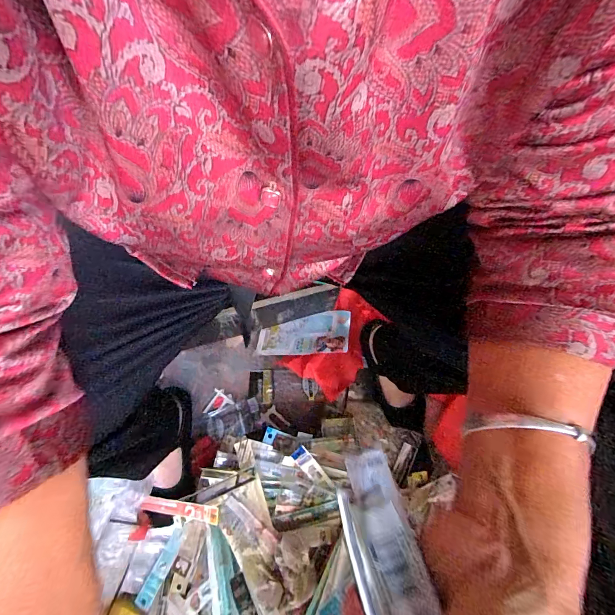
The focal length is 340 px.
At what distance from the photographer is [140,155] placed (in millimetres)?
144

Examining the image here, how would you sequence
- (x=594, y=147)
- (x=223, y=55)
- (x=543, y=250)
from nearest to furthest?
(x=223, y=55), (x=594, y=147), (x=543, y=250)

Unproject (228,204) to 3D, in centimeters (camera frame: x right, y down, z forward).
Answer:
(-4.3, -5.5, 18.6)

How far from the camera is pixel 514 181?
0.21 metres

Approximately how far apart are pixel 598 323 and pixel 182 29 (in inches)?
9.28

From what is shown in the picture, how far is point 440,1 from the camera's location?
13.2 cm

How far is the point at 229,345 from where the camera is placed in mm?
681

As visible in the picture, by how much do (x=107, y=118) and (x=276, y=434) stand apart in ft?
1.68

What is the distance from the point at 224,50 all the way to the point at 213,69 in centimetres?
1.7

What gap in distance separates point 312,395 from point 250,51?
58.7 centimetres

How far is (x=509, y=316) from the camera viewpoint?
20.8 centimetres

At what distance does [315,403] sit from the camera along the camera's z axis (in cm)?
64.3

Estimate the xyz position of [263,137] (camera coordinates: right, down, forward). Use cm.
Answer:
(-1.9, -7.4, 15.1)

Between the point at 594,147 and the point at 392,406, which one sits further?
the point at 392,406

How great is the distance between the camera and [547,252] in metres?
0.20

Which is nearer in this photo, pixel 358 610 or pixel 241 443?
pixel 358 610

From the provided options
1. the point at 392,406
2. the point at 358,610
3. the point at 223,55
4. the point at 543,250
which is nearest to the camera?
the point at 223,55

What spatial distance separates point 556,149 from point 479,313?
0.315 feet

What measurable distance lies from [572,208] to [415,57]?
0.405 feet

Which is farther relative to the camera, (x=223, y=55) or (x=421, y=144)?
(x=421, y=144)

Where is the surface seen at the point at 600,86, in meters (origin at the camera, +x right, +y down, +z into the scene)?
(0.127, -0.096, 0.157)

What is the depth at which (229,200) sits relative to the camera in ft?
0.60

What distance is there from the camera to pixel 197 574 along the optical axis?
1.679 ft
